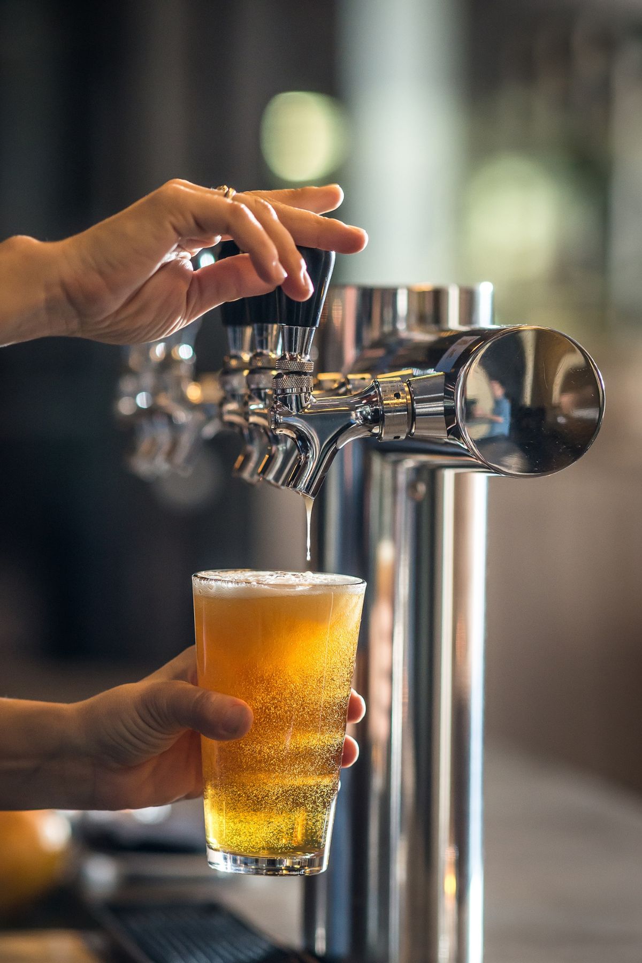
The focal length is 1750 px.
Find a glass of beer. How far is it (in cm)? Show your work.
Location: (288, 709)
Opposite edges: (268, 873), (282, 573)
Apparent size = √((282 - 268)² + (873 - 573)²) = 300 px
True size ≈ 14.9 cm
Distance = focal length × true size / apparent size = 1750 × 14.9 / 300 = 86.9 cm
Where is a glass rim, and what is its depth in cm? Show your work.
Location: (280, 583)
Opposite edges: (191, 576), (365, 582)
Apparent size = √((365 - 191)² + (582 - 576)²) = 174 px
True size ≈ 8.7 cm
Distance = focal length × true size / apparent size = 1750 × 8.7 / 174 = 87.5 cm
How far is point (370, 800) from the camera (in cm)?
108.3
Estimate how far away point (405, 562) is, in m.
1.07
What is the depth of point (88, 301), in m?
0.88
